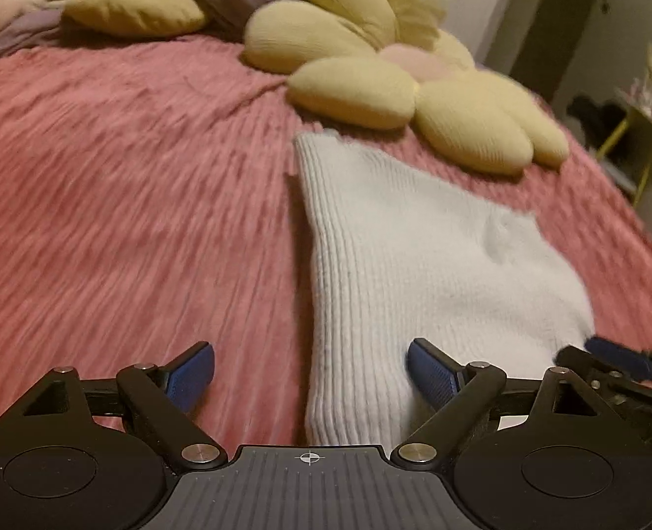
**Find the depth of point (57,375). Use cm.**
7.8 cm

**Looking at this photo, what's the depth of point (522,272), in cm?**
23.1 cm

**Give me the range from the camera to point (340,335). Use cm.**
14.9 cm

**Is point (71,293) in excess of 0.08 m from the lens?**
Yes

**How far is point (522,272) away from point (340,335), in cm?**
15.6 cm

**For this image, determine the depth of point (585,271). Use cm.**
30.7 cm

